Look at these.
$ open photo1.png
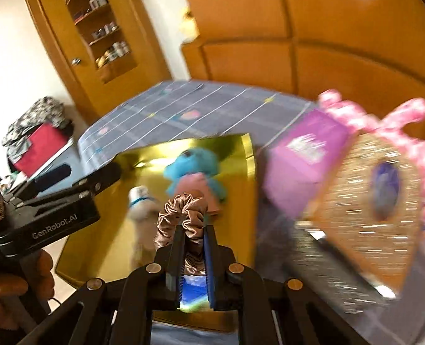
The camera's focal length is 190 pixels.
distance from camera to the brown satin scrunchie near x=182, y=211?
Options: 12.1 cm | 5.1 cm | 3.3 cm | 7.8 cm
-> 12.1 cm
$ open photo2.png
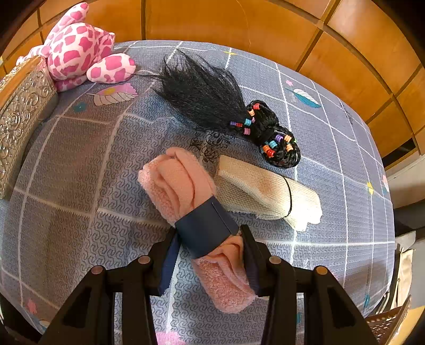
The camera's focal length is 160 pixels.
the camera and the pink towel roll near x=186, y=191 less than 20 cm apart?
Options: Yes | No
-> Yes
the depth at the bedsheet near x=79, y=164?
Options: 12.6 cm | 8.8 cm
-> 12.6 cm
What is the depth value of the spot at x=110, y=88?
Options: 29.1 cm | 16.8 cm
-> 16.8 cm
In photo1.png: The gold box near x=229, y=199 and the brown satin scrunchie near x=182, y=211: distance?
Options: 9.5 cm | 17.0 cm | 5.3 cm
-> 17.0 cm
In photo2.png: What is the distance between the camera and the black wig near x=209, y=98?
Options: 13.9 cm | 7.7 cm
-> 13.9 cm
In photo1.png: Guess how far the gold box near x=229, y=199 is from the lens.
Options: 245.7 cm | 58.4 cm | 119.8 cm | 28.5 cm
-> 28.5 cm
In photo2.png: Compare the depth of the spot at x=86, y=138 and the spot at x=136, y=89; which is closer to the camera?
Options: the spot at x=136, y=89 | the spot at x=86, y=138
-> the spot at x=86, y=138
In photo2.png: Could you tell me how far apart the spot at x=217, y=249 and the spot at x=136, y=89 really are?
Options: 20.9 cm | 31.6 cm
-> 20.9 cm
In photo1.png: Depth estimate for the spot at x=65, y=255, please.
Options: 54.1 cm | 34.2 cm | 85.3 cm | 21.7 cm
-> 21.7 cm
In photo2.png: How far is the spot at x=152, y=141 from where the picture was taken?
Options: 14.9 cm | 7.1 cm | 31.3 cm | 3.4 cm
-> 14.9 cm
